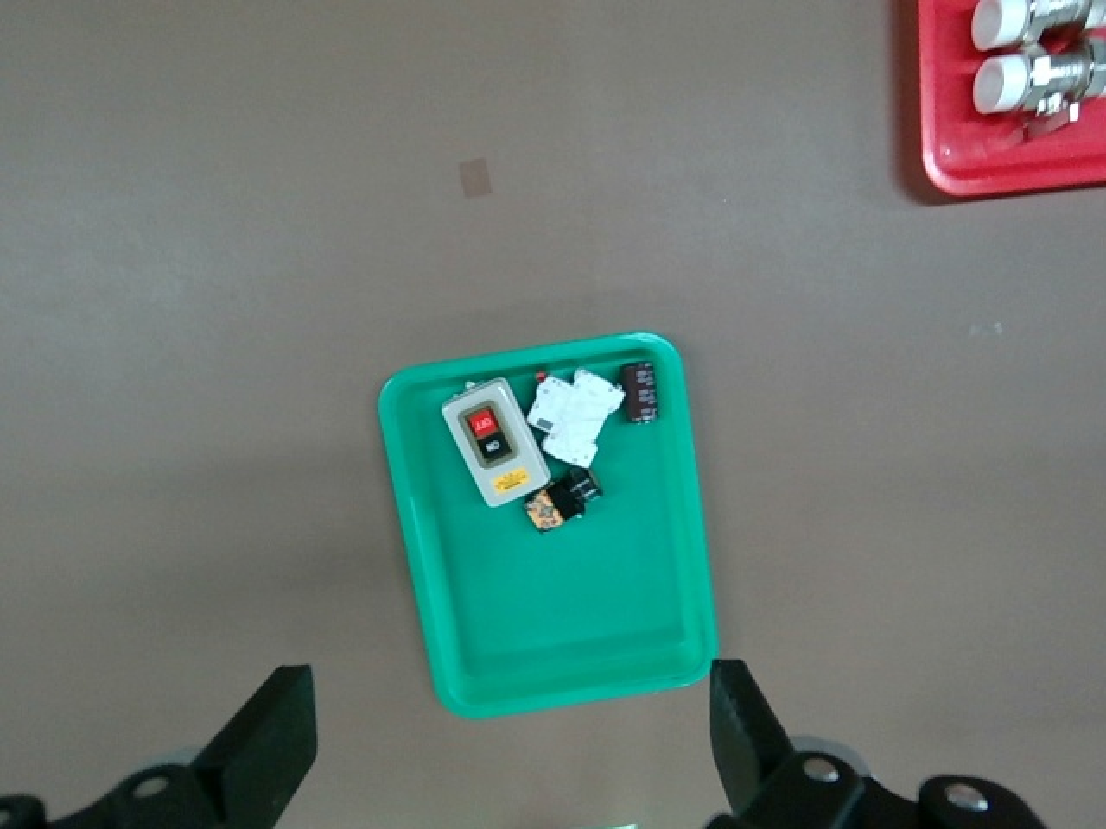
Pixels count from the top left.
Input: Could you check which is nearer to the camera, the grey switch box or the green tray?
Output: The grey switch box.
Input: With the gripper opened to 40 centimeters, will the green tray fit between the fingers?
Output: Yes.
